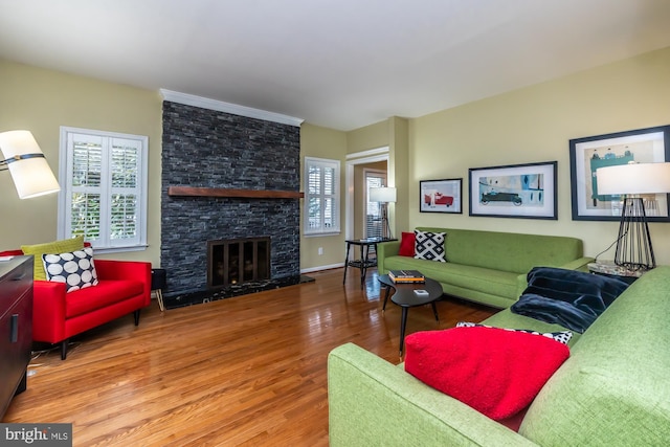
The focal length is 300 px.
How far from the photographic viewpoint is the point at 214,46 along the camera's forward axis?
2.70m

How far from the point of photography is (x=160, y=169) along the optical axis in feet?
12.5

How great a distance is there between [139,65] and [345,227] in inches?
152

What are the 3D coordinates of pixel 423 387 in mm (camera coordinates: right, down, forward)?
(252, 467, 842)

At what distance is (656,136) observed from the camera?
107 inches

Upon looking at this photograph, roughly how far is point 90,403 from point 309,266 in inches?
144

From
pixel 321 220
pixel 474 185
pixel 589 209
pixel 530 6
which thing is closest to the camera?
pixel 530 6

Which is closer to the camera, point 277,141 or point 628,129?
point 628,129

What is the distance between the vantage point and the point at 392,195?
174 inches

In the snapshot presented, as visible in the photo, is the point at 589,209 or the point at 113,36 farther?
the point at 589,209

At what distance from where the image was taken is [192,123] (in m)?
3.93

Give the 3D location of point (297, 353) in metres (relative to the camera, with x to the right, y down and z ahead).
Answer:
(-0.30, 1.04, 2.38)

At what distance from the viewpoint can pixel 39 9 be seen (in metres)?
2.20

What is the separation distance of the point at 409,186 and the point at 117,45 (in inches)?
158

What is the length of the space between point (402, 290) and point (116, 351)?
2.43 meters

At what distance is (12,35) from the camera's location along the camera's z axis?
8.29ft

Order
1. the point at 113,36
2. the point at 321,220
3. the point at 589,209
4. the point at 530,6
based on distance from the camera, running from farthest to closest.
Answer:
the point at 321,220
the point at 589,209
the point at 113,36
the point at 530,6

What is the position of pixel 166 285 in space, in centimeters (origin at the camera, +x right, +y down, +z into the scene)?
(-213, 78, 375)

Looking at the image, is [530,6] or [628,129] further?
[628,129]

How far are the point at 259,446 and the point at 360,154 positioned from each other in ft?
15.4

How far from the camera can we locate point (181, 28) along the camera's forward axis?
2.43 m

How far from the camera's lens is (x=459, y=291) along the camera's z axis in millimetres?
3416

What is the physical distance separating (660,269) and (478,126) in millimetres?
2844
